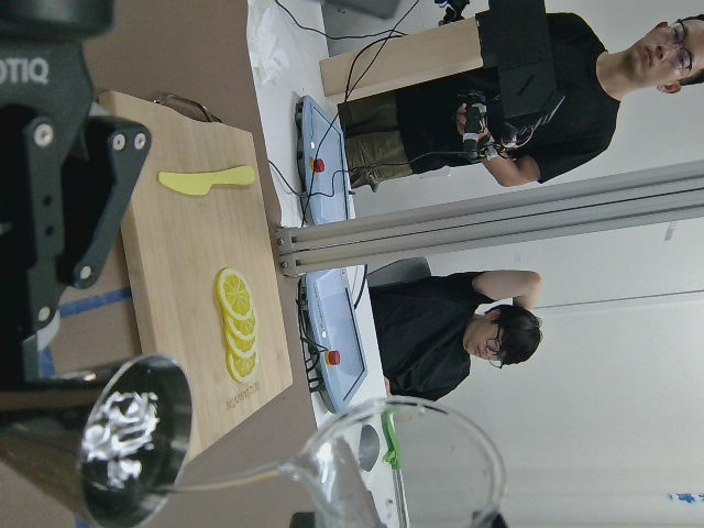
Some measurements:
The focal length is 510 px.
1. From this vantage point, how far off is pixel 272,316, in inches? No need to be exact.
about 25in
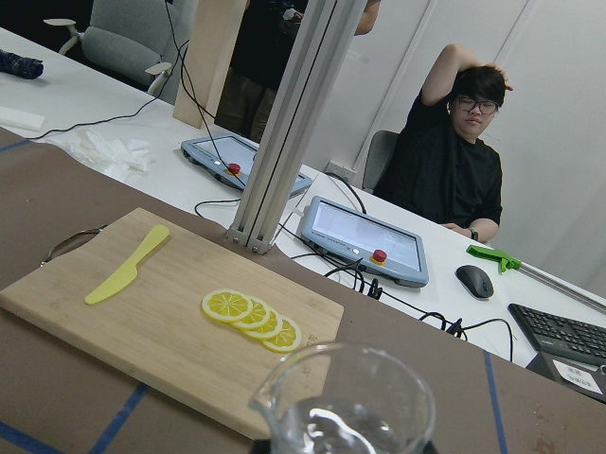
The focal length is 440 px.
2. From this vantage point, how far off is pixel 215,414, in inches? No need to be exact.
about 16in
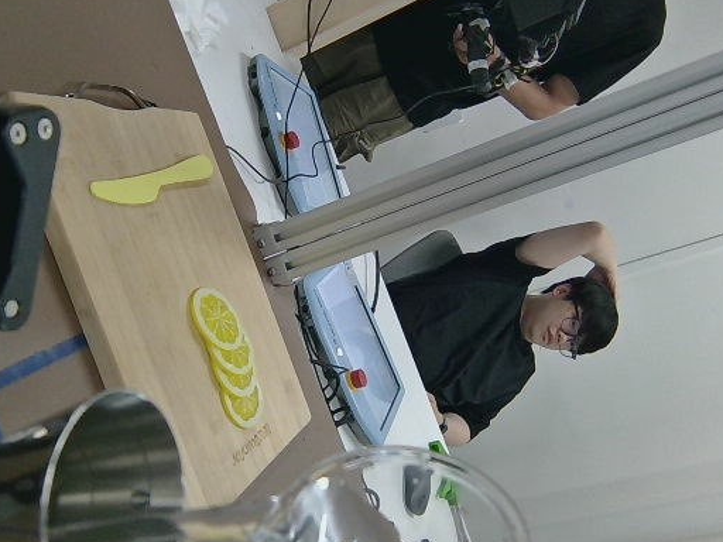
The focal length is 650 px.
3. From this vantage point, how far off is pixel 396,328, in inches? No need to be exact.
about 55in
